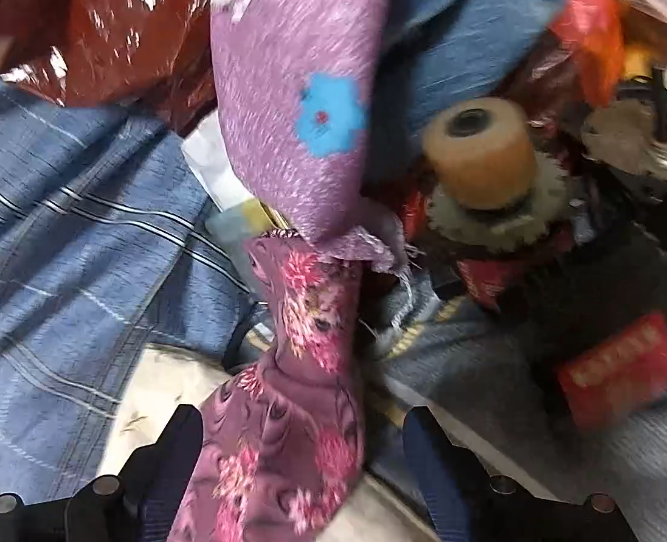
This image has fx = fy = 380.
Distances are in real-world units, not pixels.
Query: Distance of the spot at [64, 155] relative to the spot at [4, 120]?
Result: Somewhere around 7.5 centimeters.
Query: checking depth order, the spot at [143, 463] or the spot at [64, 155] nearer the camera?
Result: Pretty sure it's the spot at [143, 463].
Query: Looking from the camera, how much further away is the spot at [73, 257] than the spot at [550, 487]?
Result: Around 13.9 centimeters, I think.
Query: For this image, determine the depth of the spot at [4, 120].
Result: Close to 19.2 centimeters.
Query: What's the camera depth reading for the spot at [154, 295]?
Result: Close to 26.5 centimeters.
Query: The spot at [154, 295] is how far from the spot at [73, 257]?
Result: Close to 7.3 centimeters.
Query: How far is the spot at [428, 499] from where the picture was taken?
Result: 8.1 centimeters from the camera.
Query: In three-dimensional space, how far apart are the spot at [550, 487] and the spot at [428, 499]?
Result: Around 5.4 centimeters.
